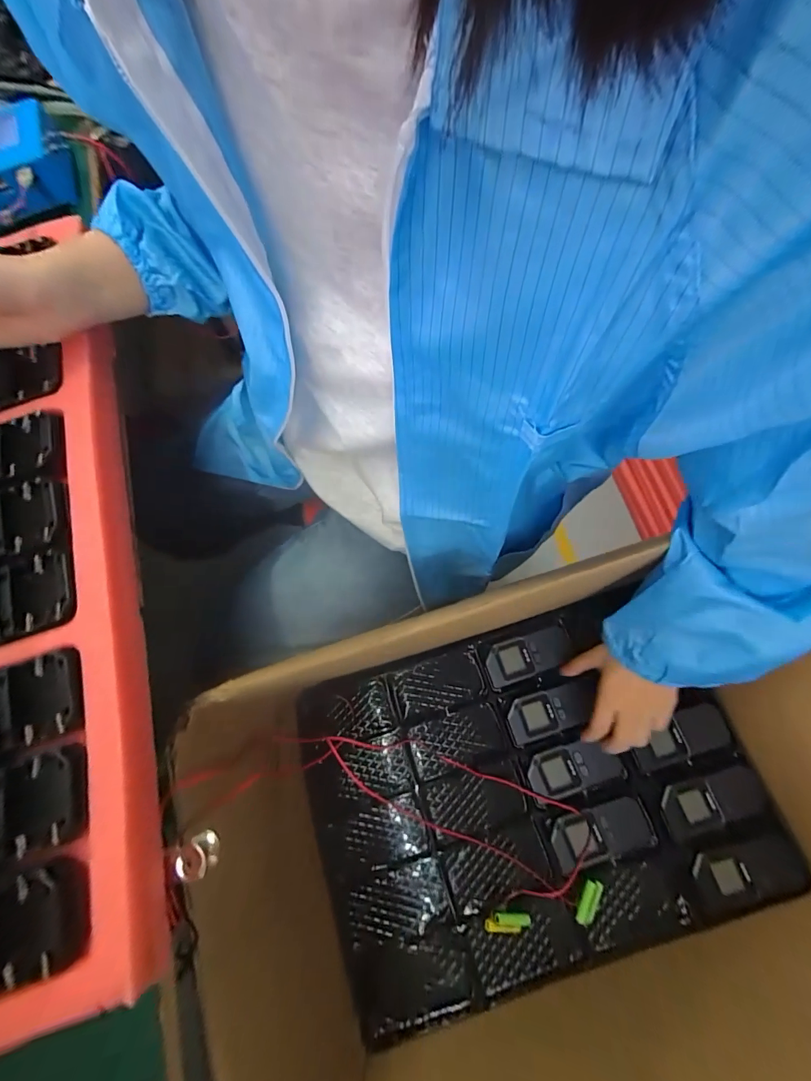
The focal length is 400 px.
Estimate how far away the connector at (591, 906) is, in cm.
46.9
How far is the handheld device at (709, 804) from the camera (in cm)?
48.1
